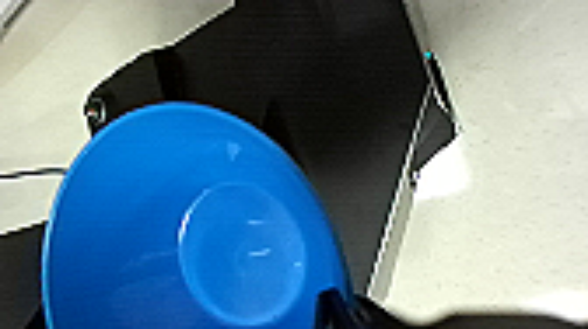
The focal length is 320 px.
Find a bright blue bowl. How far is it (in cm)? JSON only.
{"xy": [190, 243], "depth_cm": 18.9}
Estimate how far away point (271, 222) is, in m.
0.174
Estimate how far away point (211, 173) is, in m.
0.181
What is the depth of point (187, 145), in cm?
16.5
